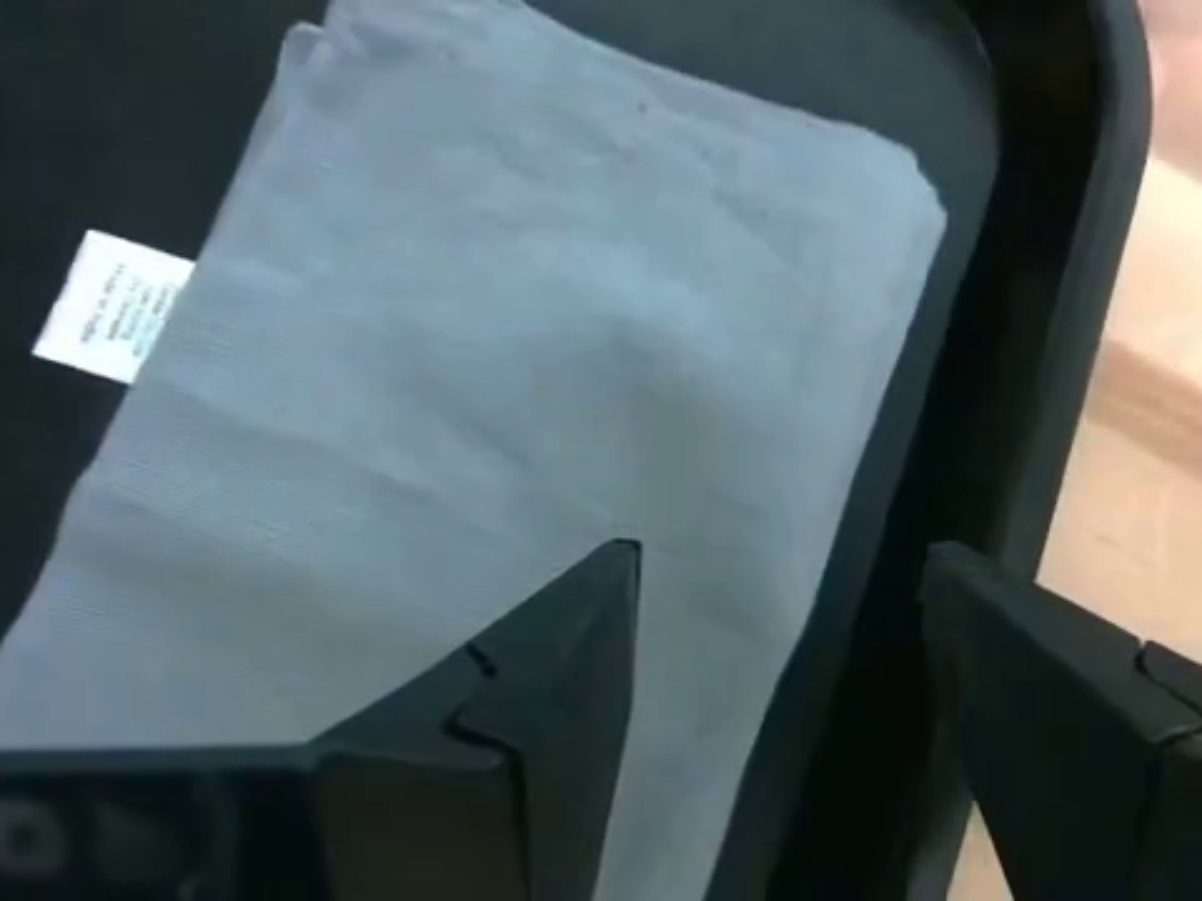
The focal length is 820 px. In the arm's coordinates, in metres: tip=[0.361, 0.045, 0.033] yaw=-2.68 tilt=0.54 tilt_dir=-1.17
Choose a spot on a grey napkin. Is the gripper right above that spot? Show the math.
Grey napkin: at (527, 351)
Going straight down, the gripper lands at: (774, 590)
Error right in the image ≈ -0.043 m
Error up in the image ≈ 0.040 m
Image right, in the arm's axes = (cos(yaw), sin(yaw)) = (cos(-2.68), sin(-2.68)) = (-0.895, -0.445)
Image up, in the arm's axes = (-sin(yaw), cos(yaw)) = (0.445, -0.895)
Move = error right * image right + error up * image up = -0.043 * (-0.895, -0.445) + 0.040 * (0.445, -0.895) = (0.056, -0.017) m
Goal = tip + move = (0.361, 0.045) + (0.056, -0.017) = (0.417, 0.028) m
Distance to move = sqrt(0.056^2 + (-0.017)^2) = 0.059 m
Lined up (within 0.02 m)? 0.059 >= 0.02, so no
